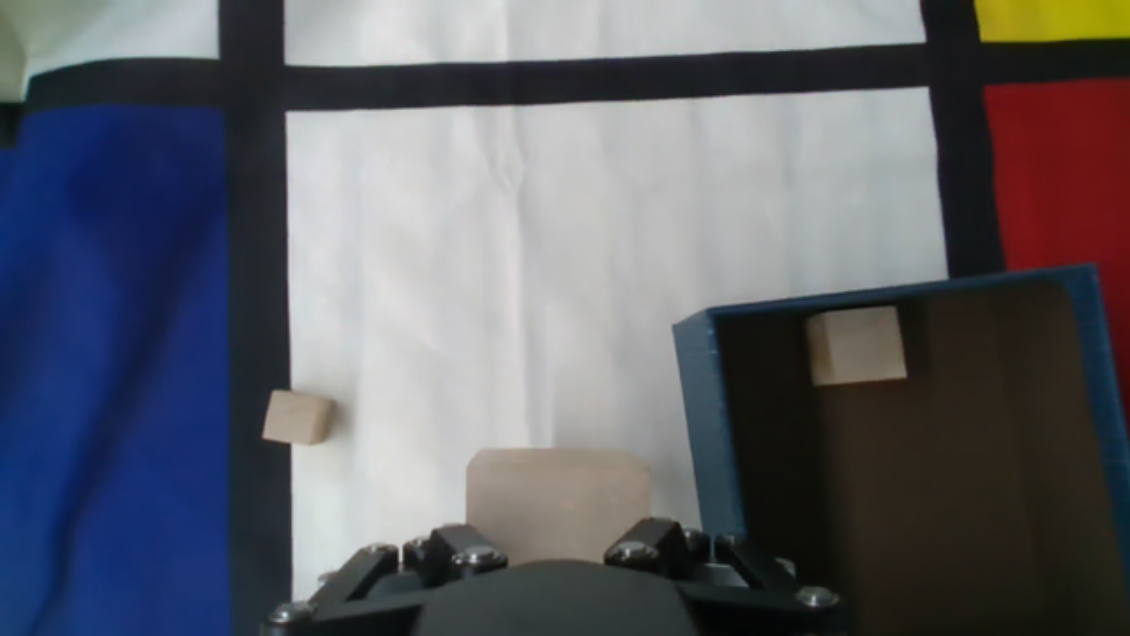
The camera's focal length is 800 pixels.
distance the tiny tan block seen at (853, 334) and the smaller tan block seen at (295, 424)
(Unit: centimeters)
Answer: About 23.1 centimeters, straight-line.
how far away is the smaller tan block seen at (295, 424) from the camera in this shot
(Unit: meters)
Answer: Depth: 0.327 meters.
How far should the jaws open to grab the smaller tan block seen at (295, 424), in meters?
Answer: I'd put it at 0.024 meters.
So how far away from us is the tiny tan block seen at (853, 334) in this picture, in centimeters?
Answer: I'd say 32.6 centimeters.
